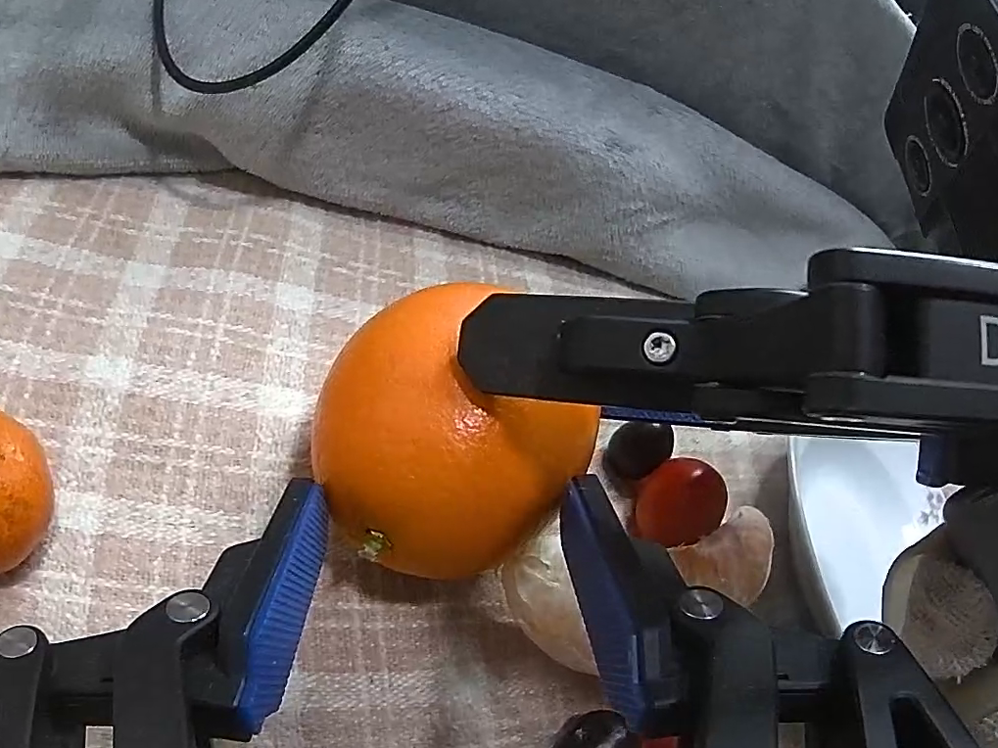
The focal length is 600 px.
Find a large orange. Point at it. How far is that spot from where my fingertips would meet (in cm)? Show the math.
Where the fingertips would meet: at (442, 492), depth: about 13.1 cm
Large orange: at (437, 473), depth: about 11.0 cm
Forward = object depth - fingertip depth = 11.0 - 13.1 = -2.1 cm
Right of the fingertips: about -0.1 cm
Down from the fingertips: about -0.9 cm
Distance = sqrt(forward^2 + right^2 + down^2) = sqrt((-2.1)^2 + (-0.1)^2 + (-0.9)^2) = 2.3 cm
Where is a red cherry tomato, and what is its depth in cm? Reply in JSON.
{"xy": [682, 499], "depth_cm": 17.4}
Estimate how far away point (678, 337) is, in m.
0.082
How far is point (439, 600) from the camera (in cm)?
14.6
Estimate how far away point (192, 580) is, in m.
0.122
